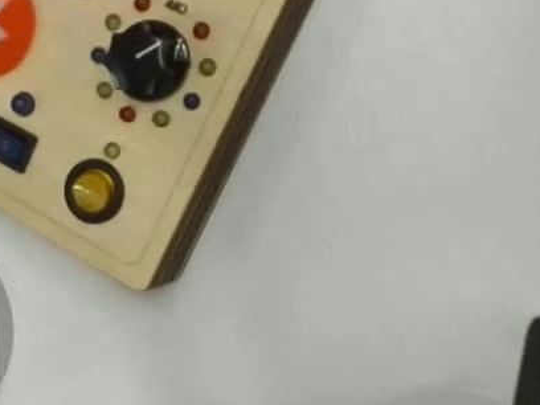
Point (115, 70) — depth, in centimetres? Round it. It's about 33 cm away.
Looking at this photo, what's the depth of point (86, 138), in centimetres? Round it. I'd say 35 cm.
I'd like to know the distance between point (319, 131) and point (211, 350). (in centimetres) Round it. I get 9 cm.
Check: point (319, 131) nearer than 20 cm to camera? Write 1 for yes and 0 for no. 0
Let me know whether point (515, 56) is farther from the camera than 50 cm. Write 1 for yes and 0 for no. 0
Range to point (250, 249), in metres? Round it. It's roughly 0.36 m from the lens.
